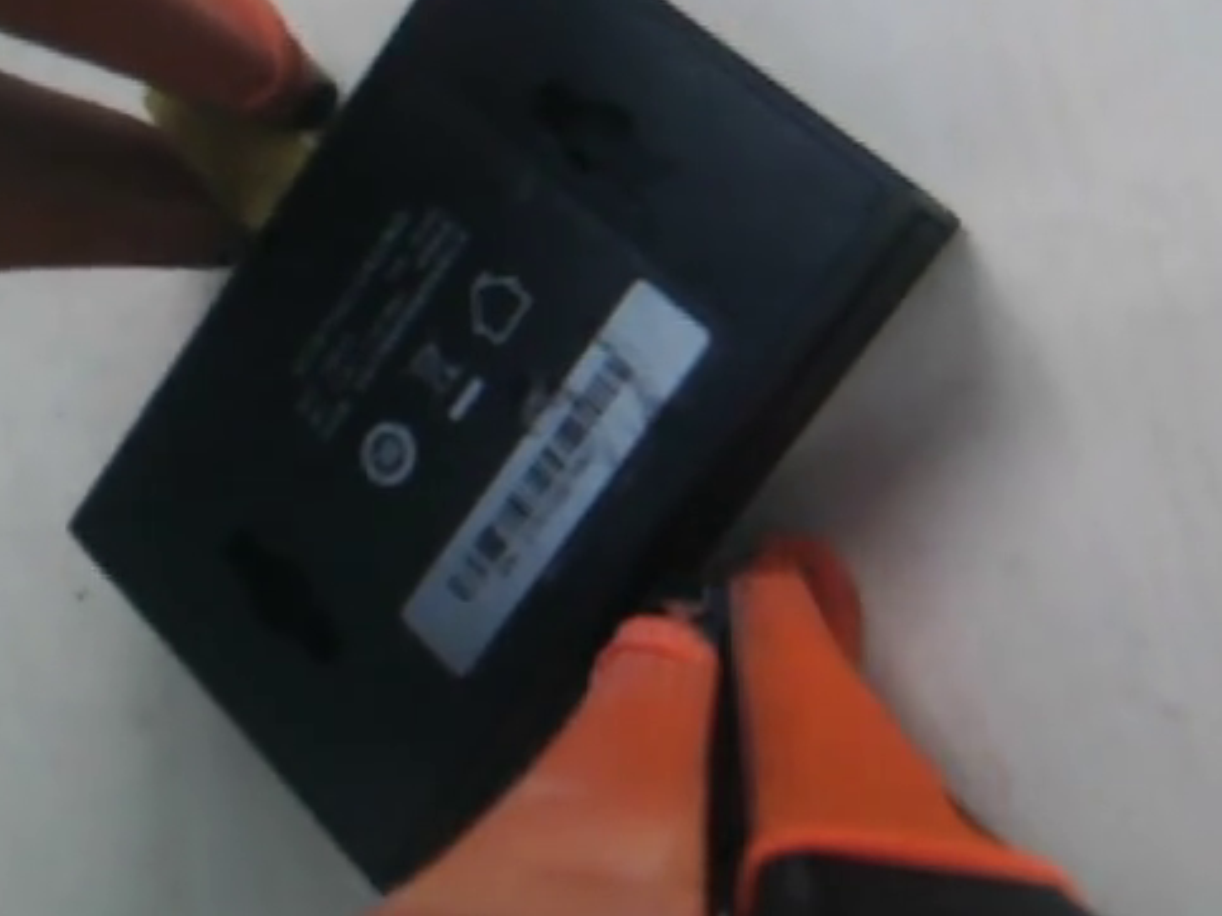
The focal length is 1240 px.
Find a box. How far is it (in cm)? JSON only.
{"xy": [484, 406], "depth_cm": 11.5}
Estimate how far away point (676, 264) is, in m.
0.110
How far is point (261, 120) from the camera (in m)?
0.137
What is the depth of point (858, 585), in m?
0.132
